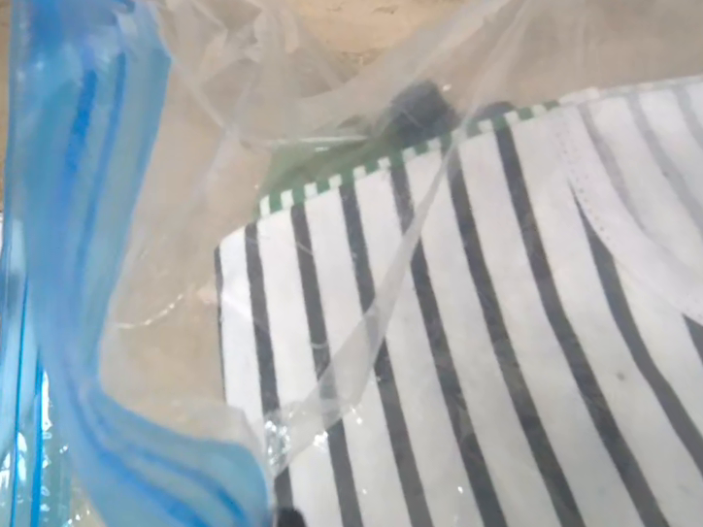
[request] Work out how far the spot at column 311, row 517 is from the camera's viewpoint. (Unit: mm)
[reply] 207 mm
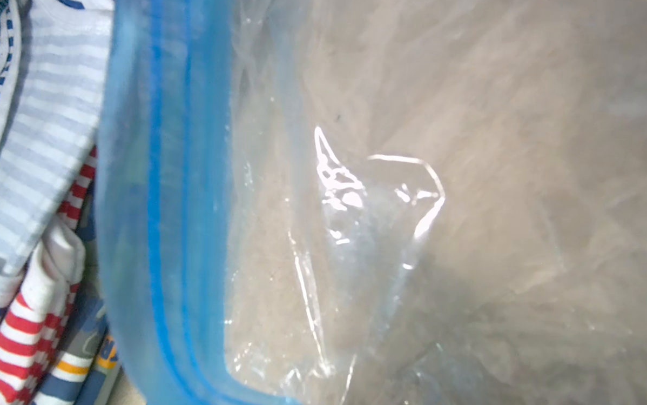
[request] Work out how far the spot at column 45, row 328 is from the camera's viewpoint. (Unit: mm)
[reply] 147 mm
